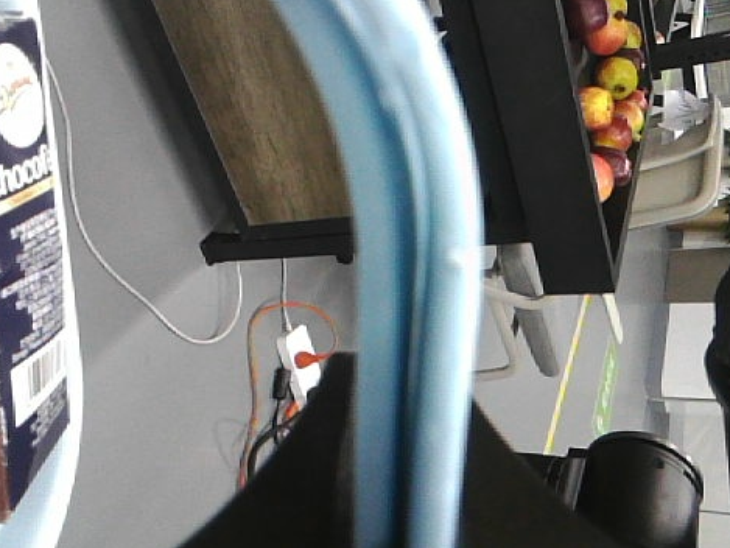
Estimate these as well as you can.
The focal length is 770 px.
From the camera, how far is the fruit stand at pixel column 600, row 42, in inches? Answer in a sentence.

The fruit stand at pixel column 600, row 42 has a depth from the camera of 48.8 inches.

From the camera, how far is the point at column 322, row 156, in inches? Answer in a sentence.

The point at column 322, row 156 has a depth from the camera of 49.7 inches.

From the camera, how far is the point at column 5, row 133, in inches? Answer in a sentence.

The point at column 5, row 133 has a depth from the camera of 6.9 inches.

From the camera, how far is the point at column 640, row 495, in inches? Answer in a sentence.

The point at column 640, row 495 has a depth from the camera of 15.3 inches.

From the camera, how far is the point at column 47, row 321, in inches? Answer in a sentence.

The point at column 47, row 321 has a depth from the camera of 7.9 inches.

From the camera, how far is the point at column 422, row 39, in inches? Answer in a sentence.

The point at column 422, row 39 has a depth from the camera of 2.7 inches.

